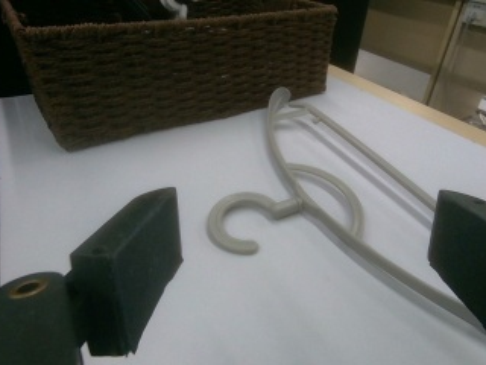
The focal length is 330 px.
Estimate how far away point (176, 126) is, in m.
0.413
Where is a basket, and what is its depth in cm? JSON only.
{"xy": [131, 78], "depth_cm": 35.3}
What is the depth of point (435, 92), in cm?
178.5
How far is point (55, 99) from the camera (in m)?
0.325
